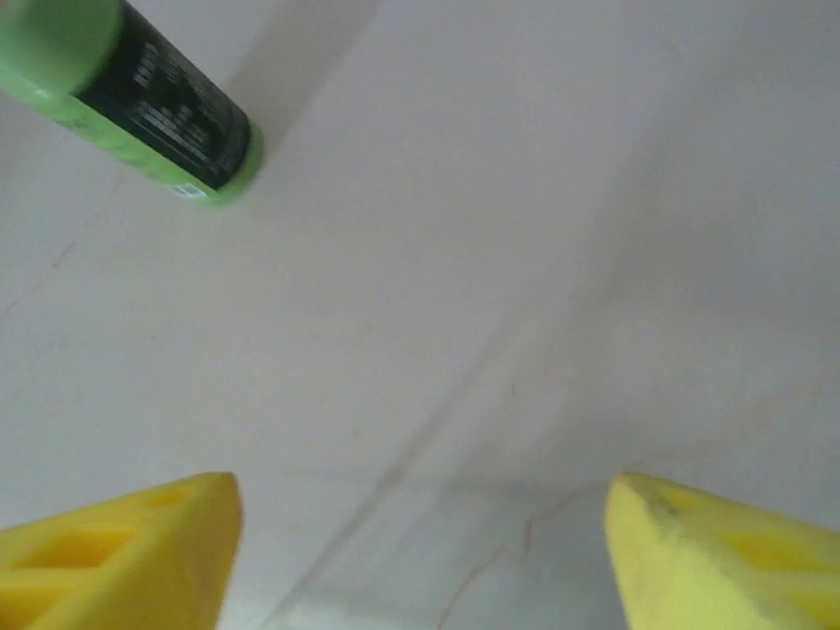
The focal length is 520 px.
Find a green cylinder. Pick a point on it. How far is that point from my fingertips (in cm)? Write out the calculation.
Where the fingertips would meet: pixel (424, 499), depth ≈ 9.4 cm
Green cylinder: pixel (85, 62), depth ≈ 16.1 cm
Ahead = object depth − fingertip depth = 16.1 − 9.4 = 6.7 cm
Right of the fingertips ≈ -10.6 cm
Down from the fingertips ≈ -11.4 cm
Total distance = √(ahead² + right² + down²) = √(6.7² + (-10.6)² + (-11.4)²) = 16.9 cm
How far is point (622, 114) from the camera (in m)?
0.192
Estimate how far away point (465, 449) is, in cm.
18.1
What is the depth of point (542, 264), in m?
0.188
